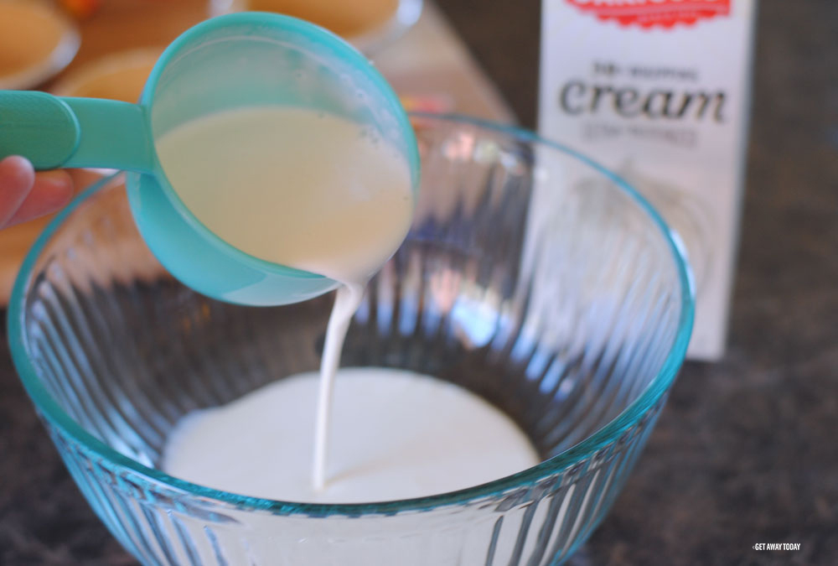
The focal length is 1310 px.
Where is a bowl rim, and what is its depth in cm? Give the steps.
Position in the image: (395, 505)
Opposite edges: (38, 409), (686, 344)
Size in the image = sqrt((686 - 38)^2 + (409 - 344)^2) = 651 px
Physical size ≈ 21.0 cm
Distance from the camera = focal length * physical size / size in the image = 1310 * 21.0 / 651 = 42.3 cm
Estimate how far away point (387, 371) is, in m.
0.58
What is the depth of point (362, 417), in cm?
54.7
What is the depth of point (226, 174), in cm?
47.3
